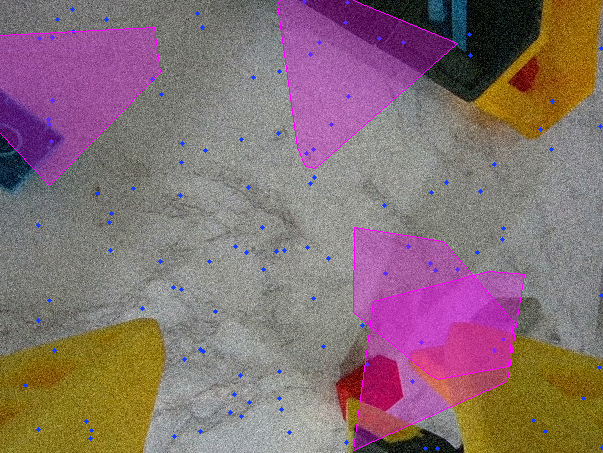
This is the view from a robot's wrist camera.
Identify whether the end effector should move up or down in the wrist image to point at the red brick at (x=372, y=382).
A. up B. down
B. down

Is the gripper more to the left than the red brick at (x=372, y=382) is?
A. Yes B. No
A. Yes

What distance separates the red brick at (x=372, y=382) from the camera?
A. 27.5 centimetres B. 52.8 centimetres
A. 27.5 centimetres

